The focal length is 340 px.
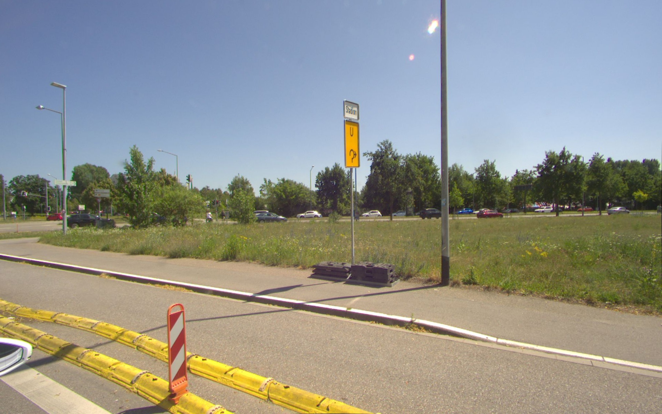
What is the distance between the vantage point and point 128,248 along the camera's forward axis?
11.9 metres

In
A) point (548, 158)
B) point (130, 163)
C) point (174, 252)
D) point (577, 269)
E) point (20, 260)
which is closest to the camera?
point (577, 269)

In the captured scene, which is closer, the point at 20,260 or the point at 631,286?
the point at 631,286

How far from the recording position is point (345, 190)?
234 ft

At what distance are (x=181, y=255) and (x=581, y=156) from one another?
2381 inches

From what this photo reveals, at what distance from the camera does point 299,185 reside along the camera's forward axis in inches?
2689

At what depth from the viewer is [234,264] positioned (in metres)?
9.17

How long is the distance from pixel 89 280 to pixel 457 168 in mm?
79623

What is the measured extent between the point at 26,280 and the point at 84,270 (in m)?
1.35

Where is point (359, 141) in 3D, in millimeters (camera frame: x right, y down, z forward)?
(591, -1443, 7121)

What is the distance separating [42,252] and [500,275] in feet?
50.6

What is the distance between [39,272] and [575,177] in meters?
64.4

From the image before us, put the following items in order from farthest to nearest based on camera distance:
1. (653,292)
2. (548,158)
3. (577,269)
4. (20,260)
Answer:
(548,158), (20,260), (577,269), (653,292)

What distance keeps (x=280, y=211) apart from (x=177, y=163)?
2642cm

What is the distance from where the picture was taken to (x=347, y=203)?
259 feet

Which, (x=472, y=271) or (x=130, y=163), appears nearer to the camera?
(x=472, y=271)

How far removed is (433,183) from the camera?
245 ft

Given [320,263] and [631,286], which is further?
[320,263]

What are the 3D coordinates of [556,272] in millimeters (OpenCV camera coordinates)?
(4474, 1117, 6725)

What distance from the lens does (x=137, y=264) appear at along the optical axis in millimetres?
9645

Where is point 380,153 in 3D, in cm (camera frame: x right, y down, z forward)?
(669, -798, 4656)

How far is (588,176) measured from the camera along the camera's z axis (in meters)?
59.6

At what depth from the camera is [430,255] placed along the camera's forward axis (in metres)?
10.0
